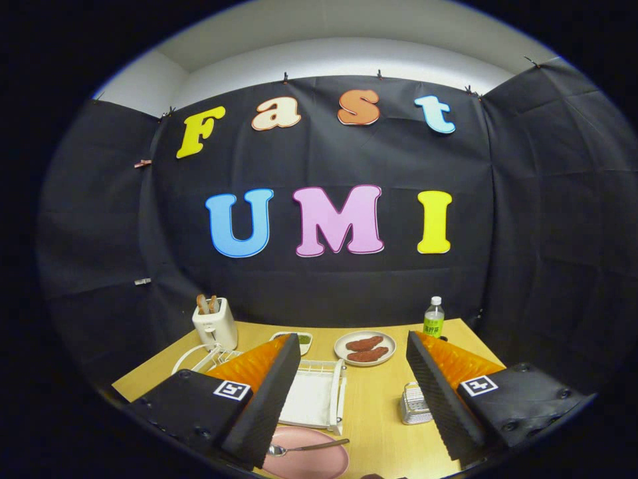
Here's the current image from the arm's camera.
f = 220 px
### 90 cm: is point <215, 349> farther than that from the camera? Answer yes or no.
no

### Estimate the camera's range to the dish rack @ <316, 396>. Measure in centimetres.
41.2 cm

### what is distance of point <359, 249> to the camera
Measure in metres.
0.860 m

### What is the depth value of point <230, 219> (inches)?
34.8 in

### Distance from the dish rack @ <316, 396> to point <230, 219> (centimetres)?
80.5 cm

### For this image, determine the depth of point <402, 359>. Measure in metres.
0.532 m

